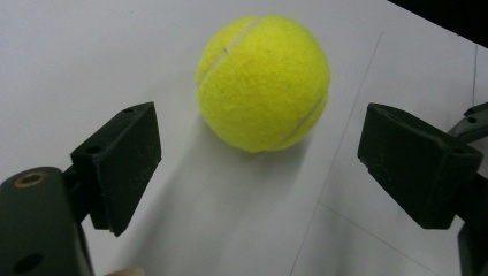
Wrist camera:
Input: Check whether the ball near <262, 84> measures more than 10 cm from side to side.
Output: no
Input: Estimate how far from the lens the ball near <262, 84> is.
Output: 98 mm
